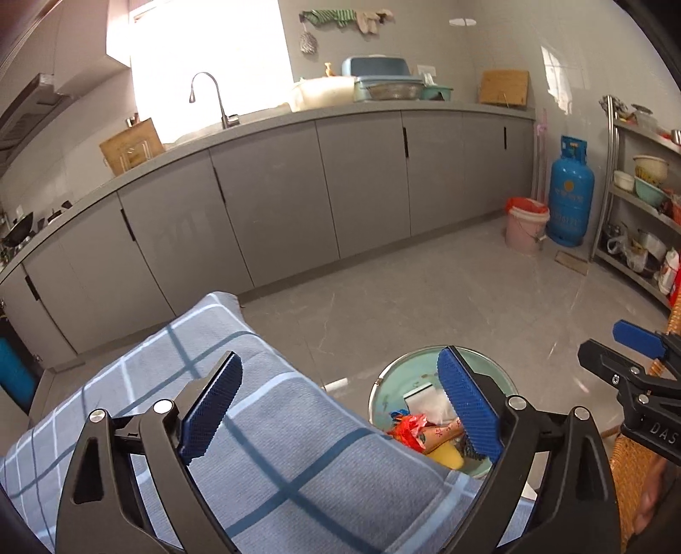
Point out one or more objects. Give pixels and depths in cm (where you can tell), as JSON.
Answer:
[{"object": "blue gas cylinder", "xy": [569, 196]}, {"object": "blue checked cloth", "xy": [264, 426], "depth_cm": 21.6}]

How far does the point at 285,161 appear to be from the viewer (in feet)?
3.078

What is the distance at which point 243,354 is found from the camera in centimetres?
30.0

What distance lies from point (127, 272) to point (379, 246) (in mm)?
1218

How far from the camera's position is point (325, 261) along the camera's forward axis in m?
1.239

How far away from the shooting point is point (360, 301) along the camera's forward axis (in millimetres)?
1106

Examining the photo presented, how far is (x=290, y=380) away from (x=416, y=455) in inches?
5.93

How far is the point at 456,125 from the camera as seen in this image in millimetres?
1092

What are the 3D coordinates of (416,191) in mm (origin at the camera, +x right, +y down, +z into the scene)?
(392, -436, 1213)

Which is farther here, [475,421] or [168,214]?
[168,214]

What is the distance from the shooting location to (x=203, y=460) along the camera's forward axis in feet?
0.605

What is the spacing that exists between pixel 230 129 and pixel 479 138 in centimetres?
127.8

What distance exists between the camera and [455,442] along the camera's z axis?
319 millimetres

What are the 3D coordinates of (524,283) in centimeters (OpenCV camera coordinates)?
(86.9, 1.8, 99.8)

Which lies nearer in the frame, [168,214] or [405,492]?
[405,492]

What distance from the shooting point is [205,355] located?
0.303m

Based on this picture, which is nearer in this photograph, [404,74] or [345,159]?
[345,159]

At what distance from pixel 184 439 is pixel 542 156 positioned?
6.794ft
